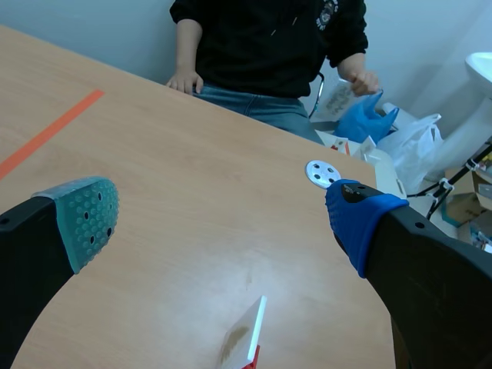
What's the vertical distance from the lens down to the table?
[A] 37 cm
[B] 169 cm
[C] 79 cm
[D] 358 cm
A
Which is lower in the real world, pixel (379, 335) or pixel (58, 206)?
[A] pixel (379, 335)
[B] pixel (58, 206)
A
